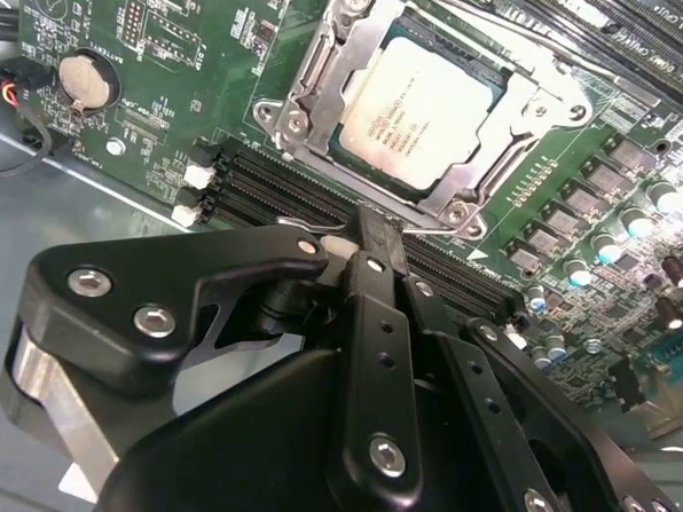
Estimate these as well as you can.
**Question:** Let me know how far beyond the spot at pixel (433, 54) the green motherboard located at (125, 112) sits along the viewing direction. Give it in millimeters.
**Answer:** ~39 millimeters

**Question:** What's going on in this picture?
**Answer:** A black robotic gripper is reaching over a green computer motherboard, close to the memory slots beside the processor.

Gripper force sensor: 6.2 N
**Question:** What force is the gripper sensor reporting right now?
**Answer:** 6.2 N

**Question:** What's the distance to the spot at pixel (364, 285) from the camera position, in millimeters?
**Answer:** ~112 millimeters

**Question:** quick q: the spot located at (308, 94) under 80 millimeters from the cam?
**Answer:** No

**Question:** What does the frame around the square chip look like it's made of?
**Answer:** It looks like it's made of silvery metal.

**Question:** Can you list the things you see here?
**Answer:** There is a circuit board with a processor in its socket, memory slots, a coin-cell battery, some cables, and a black gripper.

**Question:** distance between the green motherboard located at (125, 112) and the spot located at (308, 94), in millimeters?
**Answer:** ~80 millimeters

